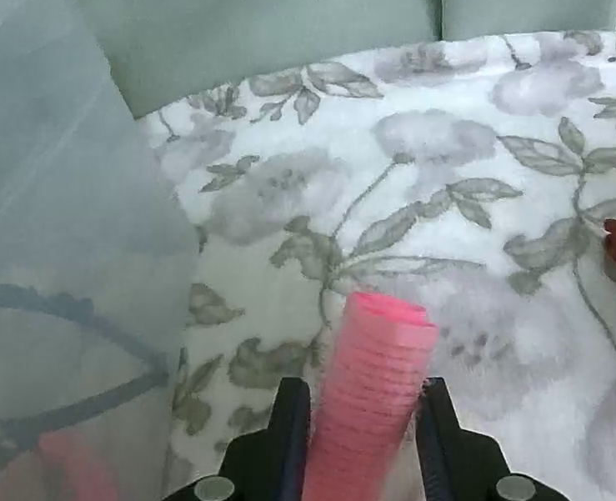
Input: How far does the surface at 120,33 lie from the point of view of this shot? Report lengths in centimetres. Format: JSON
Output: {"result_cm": 28.7}
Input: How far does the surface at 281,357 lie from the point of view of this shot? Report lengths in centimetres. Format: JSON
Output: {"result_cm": 20.9}
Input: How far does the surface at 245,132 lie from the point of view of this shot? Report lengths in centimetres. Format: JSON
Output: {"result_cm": 31.2}
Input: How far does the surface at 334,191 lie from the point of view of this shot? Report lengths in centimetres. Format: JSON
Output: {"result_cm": 25.9}
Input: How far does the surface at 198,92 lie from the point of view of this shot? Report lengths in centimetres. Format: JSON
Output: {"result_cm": 33.0}
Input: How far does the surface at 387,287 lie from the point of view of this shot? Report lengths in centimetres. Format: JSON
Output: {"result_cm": 21.4}
